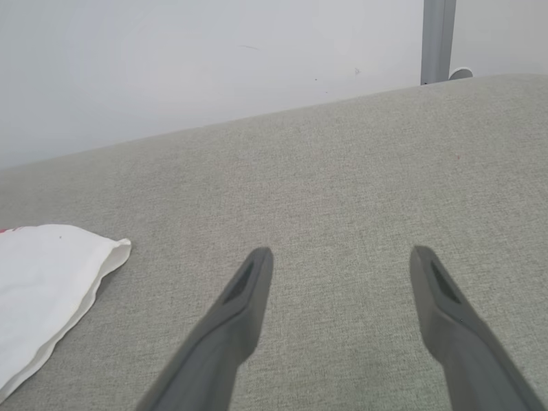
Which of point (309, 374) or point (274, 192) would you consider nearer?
point (309, 374)

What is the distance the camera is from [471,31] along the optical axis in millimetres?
501

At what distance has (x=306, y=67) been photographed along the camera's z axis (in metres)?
0.505

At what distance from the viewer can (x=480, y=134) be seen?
0.273 metres

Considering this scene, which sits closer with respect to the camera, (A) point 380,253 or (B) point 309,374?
(B) point 309,374

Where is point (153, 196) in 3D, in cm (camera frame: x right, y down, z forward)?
(-10.3, -0.8, 31.9)

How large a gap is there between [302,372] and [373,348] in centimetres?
4.1

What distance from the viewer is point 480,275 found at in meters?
0.189

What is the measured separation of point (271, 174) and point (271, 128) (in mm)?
80

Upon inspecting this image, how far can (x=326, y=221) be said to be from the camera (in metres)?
0.247

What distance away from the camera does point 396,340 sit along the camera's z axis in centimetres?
18.0

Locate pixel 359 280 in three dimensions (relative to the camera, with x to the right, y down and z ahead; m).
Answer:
(0.054, 0.047, 0.209)

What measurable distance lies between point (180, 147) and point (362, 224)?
0.221 metres

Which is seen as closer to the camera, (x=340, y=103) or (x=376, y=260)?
(x=376, y=260)

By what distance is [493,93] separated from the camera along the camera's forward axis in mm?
314

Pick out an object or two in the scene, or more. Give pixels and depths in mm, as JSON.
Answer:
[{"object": "grey post", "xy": [441, 12], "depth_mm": 477}]

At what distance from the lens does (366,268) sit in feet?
0.698

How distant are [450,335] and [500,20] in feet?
2.042
